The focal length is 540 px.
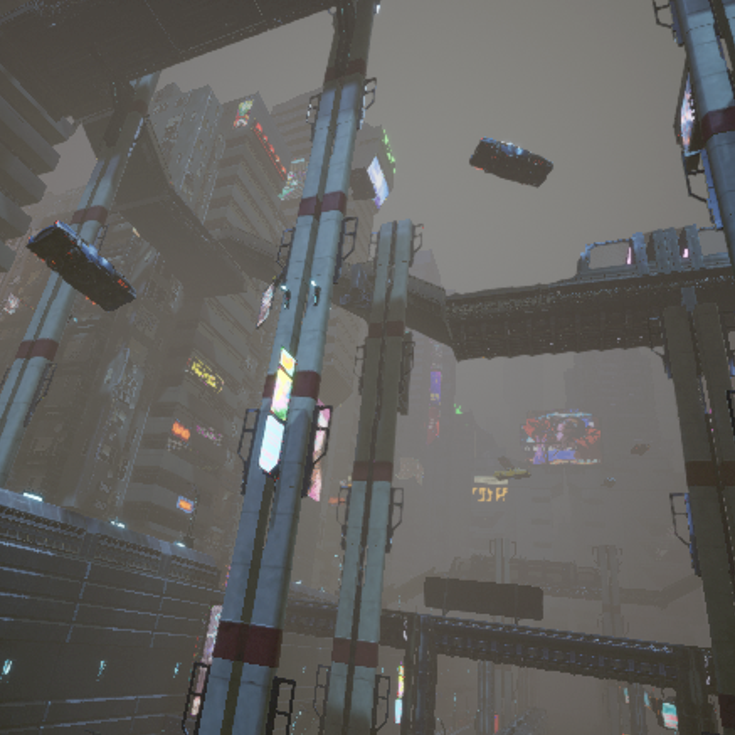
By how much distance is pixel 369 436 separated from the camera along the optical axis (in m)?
30.3

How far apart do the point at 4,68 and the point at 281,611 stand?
39591 millimetres

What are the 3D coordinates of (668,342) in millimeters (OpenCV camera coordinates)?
(14480, -1121, 27810)

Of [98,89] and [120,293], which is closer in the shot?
[120,293]

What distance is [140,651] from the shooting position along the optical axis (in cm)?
2737

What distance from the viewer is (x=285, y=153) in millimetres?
70106

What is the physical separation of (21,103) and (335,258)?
3016 centimetres

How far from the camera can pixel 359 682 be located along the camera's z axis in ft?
80.1

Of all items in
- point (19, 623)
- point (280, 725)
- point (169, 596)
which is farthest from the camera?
point (280, 725)

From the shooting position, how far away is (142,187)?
39.8 metres

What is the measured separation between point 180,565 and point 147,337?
21.3 metres

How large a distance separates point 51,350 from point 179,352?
22981 mm

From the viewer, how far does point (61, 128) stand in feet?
128

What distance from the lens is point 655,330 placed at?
103 feet

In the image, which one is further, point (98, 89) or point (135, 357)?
point (135, 357)

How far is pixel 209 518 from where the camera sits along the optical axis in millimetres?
49096

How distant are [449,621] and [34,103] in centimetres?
4537

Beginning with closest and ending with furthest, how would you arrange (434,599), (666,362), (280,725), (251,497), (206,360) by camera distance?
(251,497), (666,362), (434,599), (280,725), (206,360)

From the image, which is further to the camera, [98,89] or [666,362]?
[98,89]

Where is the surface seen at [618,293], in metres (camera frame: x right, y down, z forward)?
(13.68, -3.98, 31.52)

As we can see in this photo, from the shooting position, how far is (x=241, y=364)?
57.0 m

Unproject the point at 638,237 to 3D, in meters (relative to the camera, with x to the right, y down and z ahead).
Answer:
(15.10, -7.20, 32.47)

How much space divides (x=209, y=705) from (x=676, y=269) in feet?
98.4
